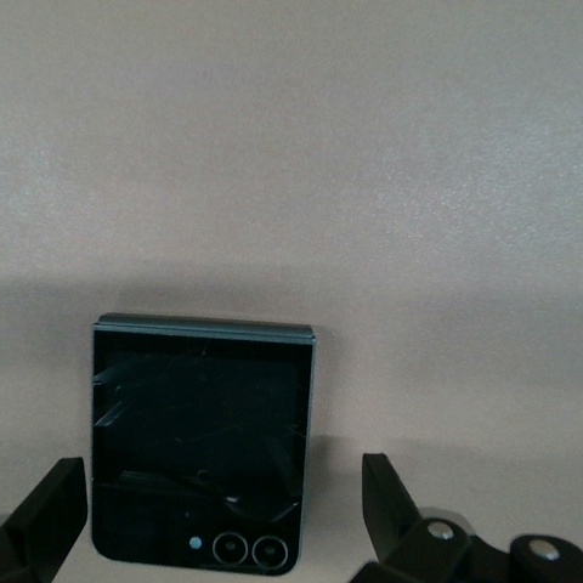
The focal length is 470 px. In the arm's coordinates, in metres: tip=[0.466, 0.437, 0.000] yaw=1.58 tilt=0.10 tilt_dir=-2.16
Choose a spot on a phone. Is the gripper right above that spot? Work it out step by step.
Phone: pixel (202, 400)
Spot straight below the gripper: (224, 464)
Gap right in the image ≈ -0.004 m
Gap up in the image ≈ 0.027 m
Image right, in the arm's axes = (cos(yaw), sin(yaw)) = (cos(1.58), sin(1.58)) = (-0.009, 1.000)
Image up, in the arm's axes = (-sin(yaw), cos(yaw)) = (-1.000, -0.009)
Move = gap right × image right + gap up × image up = -0.004 × (-0.009, 1.000) + 0.027 × (-1.000, -0.009) = (-0.027, -0.004) m
Target = tip + move = (0.466, 0.437) + (-0.027, -0.004) = (0.439, 0.433) m
Distance to move = √((-0.027)² + (-0.004)²) = 0.027 m
Lined up (within 0.02 m)? 0.027 ≥ 0.02, so no
